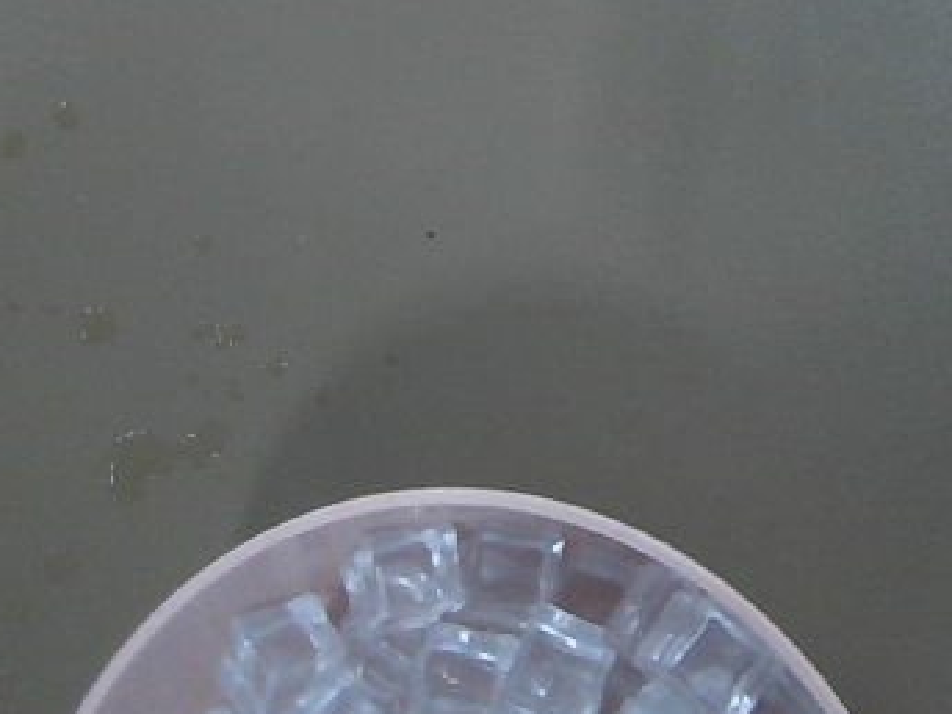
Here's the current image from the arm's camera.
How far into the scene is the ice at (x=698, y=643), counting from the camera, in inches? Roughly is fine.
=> It's roughly 11 in from the lens.
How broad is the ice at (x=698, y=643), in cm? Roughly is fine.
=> Around 2 cm across.
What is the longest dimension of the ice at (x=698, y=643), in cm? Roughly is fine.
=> around 3 cm
